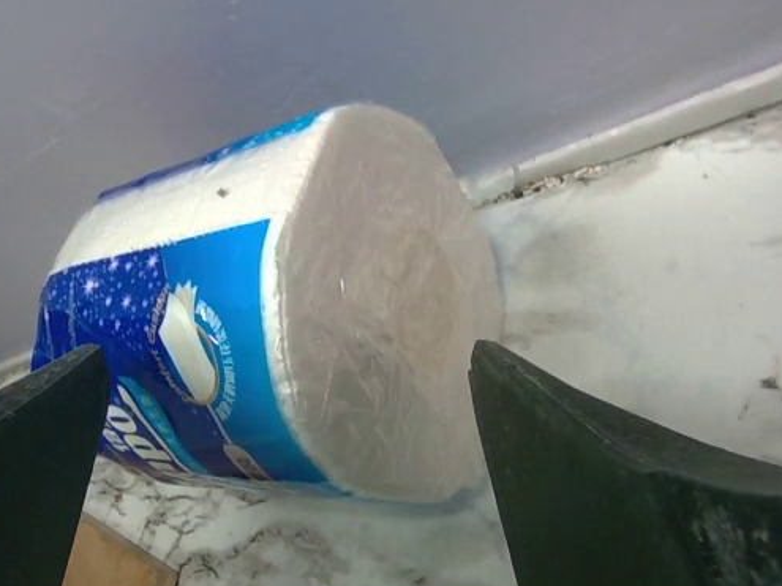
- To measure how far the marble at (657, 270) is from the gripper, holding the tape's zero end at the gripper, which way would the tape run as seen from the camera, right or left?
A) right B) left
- A) right
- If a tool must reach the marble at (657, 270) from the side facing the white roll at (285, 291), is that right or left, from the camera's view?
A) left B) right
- A) left
